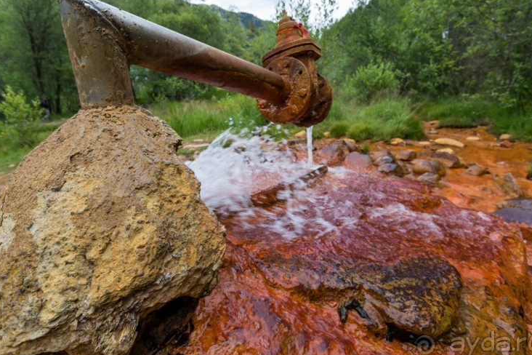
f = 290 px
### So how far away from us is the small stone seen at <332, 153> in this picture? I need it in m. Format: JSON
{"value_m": 1.720}

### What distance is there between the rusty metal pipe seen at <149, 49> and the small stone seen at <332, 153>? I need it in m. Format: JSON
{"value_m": 1.293}

